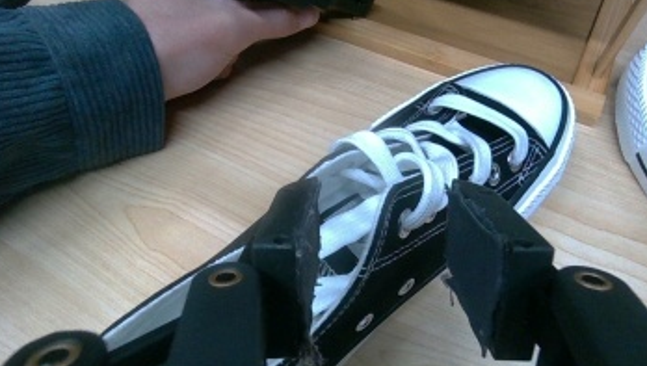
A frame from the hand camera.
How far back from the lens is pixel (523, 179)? 17.9 cm
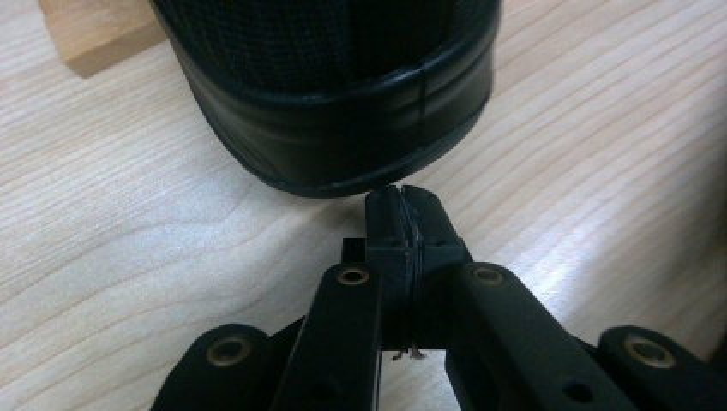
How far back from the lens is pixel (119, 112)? 13.1 cm
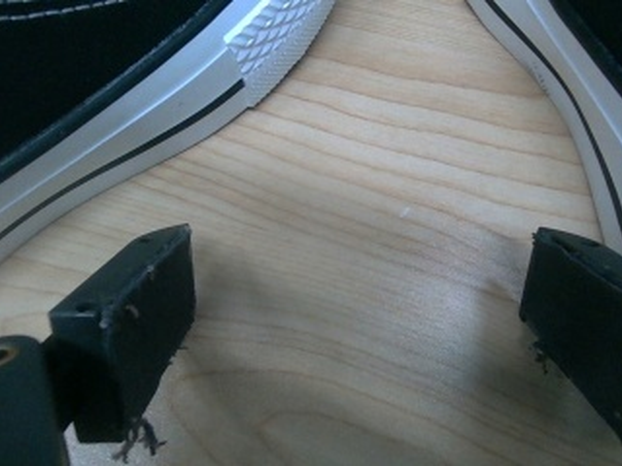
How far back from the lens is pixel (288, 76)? 14.1 cm
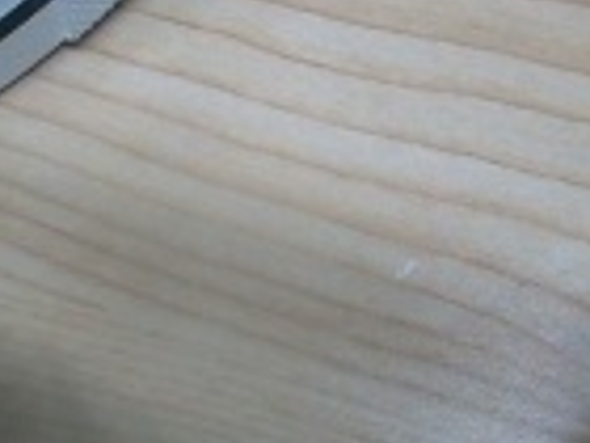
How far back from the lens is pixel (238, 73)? 13.4 cm
